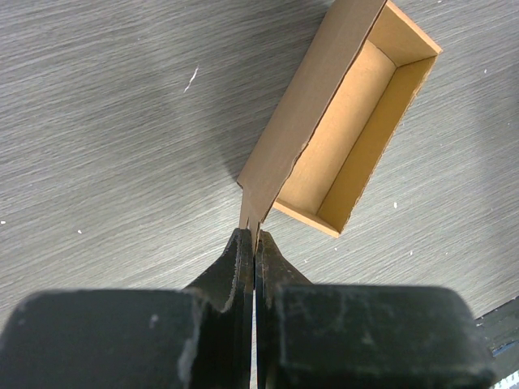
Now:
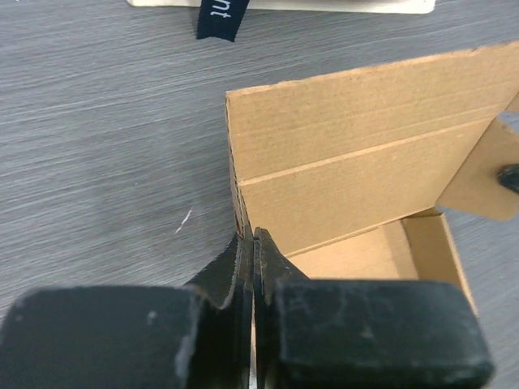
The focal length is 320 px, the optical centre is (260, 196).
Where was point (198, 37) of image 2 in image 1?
out of view
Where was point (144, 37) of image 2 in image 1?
out of view
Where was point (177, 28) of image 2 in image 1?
out of view
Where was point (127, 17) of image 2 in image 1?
out of view
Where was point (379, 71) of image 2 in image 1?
out of view
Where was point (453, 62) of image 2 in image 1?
out of view
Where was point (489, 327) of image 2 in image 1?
[469, 181]
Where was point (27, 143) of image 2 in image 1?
out of view
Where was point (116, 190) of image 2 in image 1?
[119, 46]
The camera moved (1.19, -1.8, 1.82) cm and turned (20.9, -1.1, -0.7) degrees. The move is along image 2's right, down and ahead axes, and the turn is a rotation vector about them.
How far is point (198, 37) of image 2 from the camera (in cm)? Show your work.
Same point in image 1: out of view, so can't triangulate
Depth by eye ≈ 29.6 cm
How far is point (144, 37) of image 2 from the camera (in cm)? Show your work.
Same point in image 1: out of view, so can't triangulate
Depth by eye ≈ 28.6 cm
